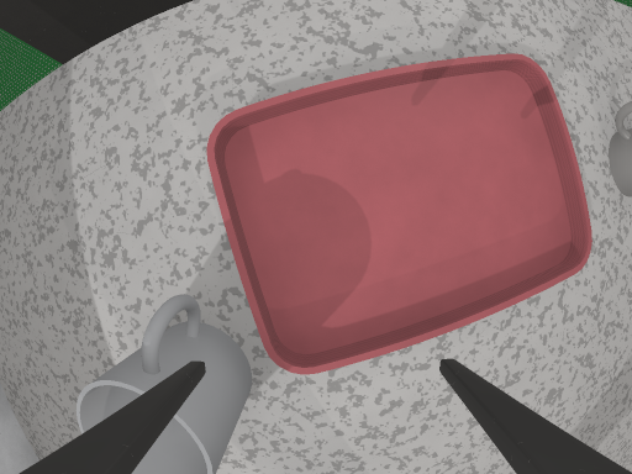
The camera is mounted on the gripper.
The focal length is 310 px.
> How far apart, point to point, are the mug at pixel (201, 407) and the tray at pixel (398, 205) (metres)? Roughly is fine.
0.19 m
> The tray at pixel (398, 205) is how far from the camera (metres)? Roughly is fine.
0.22 m
> Calculate the distance from the spot at (298, 228) to the spot at (426, 399). Give it in metres. Roughly is fine.
0.18 m
> What's the camera depth reading for the mug at pixel (201, 407) (metres)? Roughly is fine.
0.14 m
> How far from the camera would you say the spot at (552, 75) is (metres)? Roughly is fine.
0.22 m
> Estimate the camera's range to the spot at (319, 462). Give it in metres. Roughly is fine.
0.24 m
> Check whether the distance from the camera to the spot at (298, 228) is below 0.34 m.
Yes
> How far is the spot at (552, 75) located from the spot at (33, 114) (metres)? Roughly is fine.
0.55 m
